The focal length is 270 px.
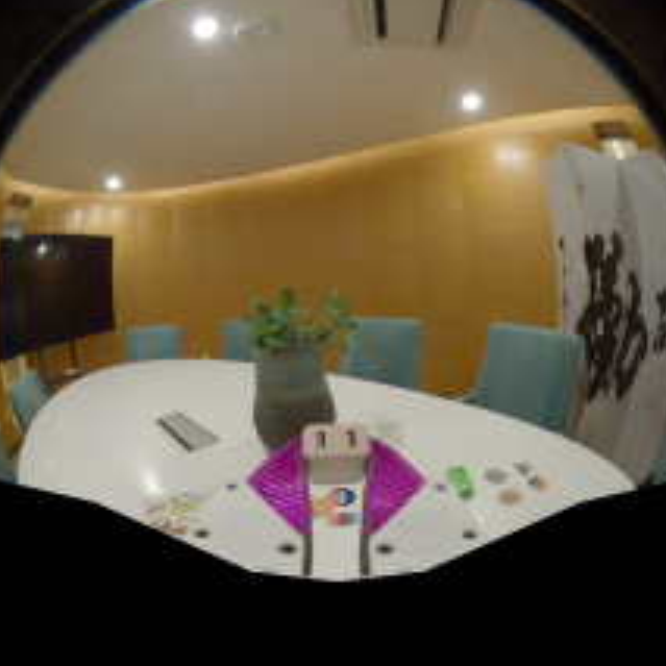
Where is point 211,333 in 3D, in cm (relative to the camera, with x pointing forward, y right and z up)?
(327.9, -156.7, 0.1)

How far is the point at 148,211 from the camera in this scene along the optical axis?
273.1 centimetres

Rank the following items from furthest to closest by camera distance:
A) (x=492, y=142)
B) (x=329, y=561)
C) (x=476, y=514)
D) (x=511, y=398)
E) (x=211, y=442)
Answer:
(x=492, y=142) > (x=511, y=398) > (x=211, y=442) > (x=476, y=514) > (x=329, y=561)

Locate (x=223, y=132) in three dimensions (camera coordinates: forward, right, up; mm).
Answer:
(1729, -954, 1723)

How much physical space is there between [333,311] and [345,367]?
1.034m

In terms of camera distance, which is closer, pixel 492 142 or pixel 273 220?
pixel 492 142

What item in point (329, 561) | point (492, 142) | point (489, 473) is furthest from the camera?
point (492, 142)

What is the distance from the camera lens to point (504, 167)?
1.697 meters

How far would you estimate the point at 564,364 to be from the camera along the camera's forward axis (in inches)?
30.23

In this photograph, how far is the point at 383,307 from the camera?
2809mm

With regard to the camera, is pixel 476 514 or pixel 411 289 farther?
pixel 411 289

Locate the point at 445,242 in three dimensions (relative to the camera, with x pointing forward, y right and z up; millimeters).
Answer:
(2283, 1036, 840)

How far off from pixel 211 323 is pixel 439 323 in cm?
268.7

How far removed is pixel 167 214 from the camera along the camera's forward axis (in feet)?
9.436

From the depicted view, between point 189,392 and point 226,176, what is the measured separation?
2743 mm

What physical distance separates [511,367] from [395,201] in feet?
6.911

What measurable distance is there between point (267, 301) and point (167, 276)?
1401 millimetres

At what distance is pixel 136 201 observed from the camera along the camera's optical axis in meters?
2.595

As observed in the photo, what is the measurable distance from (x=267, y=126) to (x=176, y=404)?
219.2 centimetres

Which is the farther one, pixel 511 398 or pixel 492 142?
pixel 492 142

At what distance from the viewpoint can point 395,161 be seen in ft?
7.836

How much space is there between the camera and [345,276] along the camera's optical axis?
9.758 feet

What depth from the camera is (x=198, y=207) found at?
9.847ft
